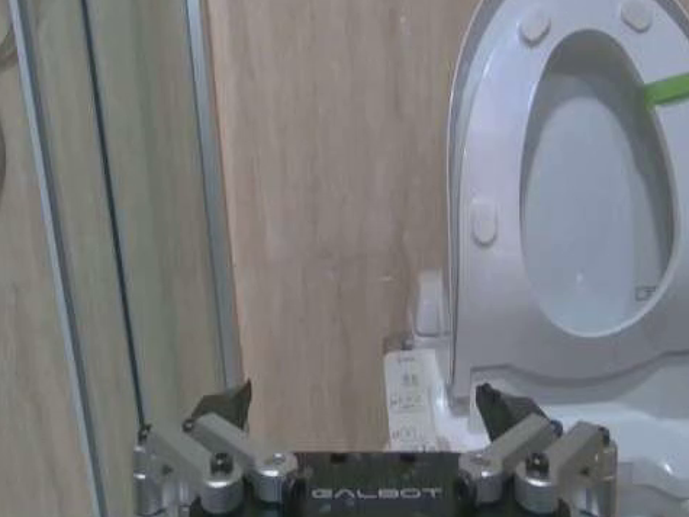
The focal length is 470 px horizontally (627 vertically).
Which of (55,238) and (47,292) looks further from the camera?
(47,292)

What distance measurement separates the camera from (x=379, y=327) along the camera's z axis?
1007 millimetres

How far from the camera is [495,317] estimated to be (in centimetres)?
62.5

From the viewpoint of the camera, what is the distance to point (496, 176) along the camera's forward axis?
60.8 cm

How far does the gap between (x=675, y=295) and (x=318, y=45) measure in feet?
2.21

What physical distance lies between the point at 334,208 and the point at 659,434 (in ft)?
2.04

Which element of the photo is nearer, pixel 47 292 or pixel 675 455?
pixel 675 455

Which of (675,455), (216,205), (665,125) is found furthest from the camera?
(216,205)

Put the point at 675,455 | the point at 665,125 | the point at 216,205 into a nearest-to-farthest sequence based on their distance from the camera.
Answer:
1. the point at 665,125
2. the point at 675,455
3. the point at 216,205

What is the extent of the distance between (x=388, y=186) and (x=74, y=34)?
658 mm

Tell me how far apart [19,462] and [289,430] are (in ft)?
2.02

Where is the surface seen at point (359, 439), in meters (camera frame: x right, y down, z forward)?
(0.030, 0.297, 1.040)

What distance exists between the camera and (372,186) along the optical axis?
96.1 cm

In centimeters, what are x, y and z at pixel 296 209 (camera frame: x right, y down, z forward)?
(-10.1, -7.7, 97.5)

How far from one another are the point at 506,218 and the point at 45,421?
3.395ft

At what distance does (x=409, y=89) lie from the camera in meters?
0.93

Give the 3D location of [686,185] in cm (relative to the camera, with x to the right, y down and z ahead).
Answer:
(43.6, -7.0, 59.2)

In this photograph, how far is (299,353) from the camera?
102.3 cm

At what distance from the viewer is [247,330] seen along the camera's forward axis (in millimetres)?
1023

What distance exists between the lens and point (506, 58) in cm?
61.3

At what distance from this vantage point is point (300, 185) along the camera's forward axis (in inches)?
38.03

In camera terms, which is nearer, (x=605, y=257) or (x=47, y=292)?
(x=605, y=257)

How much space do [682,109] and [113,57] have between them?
929 millimetres
